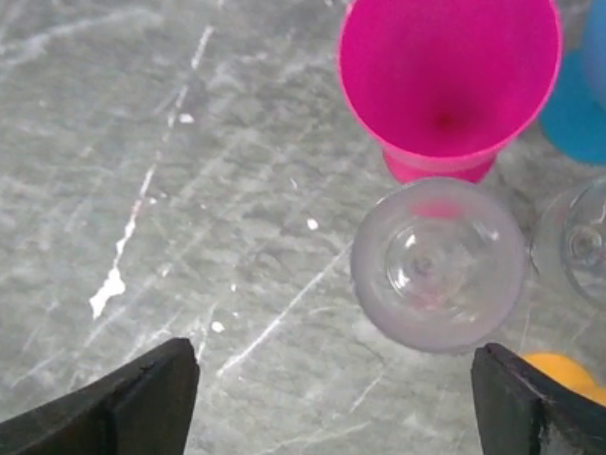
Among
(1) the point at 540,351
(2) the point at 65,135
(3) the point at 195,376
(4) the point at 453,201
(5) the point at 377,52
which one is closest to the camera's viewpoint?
(3) the point at 195,376

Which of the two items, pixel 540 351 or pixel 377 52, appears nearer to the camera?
pixel 377 52

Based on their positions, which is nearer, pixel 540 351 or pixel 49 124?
pixel 540 351

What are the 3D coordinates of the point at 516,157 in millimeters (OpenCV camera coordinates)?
(136, -45, 377)

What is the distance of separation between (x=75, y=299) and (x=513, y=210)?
303mm

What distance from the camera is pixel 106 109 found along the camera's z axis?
43.3 centimetres

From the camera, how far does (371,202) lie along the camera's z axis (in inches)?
15.49

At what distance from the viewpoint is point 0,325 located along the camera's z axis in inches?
17.40

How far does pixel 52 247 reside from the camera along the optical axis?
1.432 ft

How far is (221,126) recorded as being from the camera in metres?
0.416

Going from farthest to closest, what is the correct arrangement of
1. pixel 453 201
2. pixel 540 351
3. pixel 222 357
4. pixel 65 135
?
pixel 65 135, pixel 222 357, pixel 540 351, pixel 453 201

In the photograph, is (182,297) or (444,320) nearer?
(444,320)

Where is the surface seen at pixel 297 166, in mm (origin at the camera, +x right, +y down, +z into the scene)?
(-3, -40, 404)

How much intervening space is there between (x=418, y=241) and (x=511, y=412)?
82 mm

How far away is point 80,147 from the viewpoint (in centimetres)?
43.5

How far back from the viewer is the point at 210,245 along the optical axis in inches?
16.28

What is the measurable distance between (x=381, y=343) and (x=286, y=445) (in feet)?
0.309

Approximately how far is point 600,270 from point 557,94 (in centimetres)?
12.8

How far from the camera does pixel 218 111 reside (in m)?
0.417

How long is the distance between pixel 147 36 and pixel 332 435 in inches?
11.69

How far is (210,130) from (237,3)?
86 mm

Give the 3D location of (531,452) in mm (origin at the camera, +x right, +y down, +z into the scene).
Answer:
(40, 39, 99)

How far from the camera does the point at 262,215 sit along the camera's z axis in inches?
16.04
